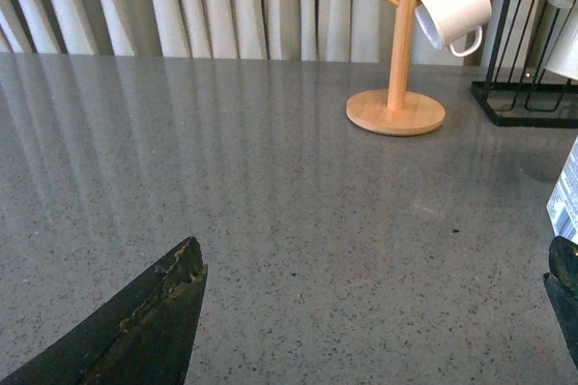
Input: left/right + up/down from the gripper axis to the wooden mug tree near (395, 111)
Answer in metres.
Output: 0.074 m to the right, 0.146 m down
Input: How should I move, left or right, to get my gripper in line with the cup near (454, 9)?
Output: right
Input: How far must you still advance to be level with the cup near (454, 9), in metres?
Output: 0.403 m
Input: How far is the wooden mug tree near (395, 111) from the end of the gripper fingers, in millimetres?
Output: 442 mm
